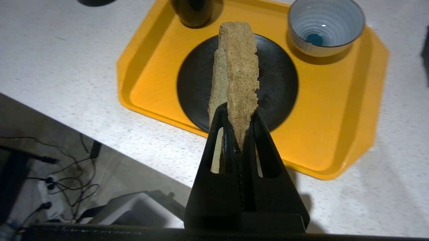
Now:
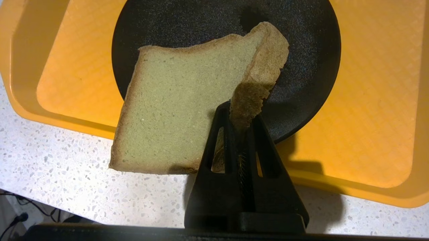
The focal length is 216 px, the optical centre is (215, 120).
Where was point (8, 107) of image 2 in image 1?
[113, 100]
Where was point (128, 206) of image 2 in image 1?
[170, 162]
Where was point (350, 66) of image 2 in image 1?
[305, 103]
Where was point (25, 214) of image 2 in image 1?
[50, 203]
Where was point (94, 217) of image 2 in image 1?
[151, 165]
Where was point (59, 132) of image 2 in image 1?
[139, 117]
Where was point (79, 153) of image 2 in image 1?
[148, 130]
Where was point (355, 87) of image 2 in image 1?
[307, 114]
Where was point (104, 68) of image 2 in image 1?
[169, 86]
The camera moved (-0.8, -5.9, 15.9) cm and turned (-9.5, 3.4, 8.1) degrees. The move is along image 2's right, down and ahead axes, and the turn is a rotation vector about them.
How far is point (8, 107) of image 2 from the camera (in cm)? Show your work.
In image 1: (113, 100)
Lens distortion: small
With the camera's turn undone = (113, 100) rotated by (9.5, -3.4, -8.1) degrees = (90, 78)
Shift in x = 90 − 8 = 82 px
Pixels from centre = 90 − 215 = -125 px
Depth = (focal length × move right − pixels from centre × move ahead) / shift = (216 × (-0.8) − (-125) × 15.9) / 82 = (-172.8 − (-1987.5)) / 82 = 1814.7 / 82 = 22.1 cm
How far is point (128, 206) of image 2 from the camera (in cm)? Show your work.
In image 1: (170, 162)
Lens distortion: small
With the camera's turn undone = (170, 162) rotated by (9.5, -3.4, -8.1) degrees = (161, 133)
Shift in y = 133 − 206 = -73 px
Pixels from centre = 133 − 120 = 13 px
Depth = (focal length × move down − pixels from centre × move ahead) / shift = (216 × (-5.9) − 13 × 15.9) / (-73) = (-1274.4 − 206.7) / (-73) = -1481.1 / (-73) = 20.3 cm
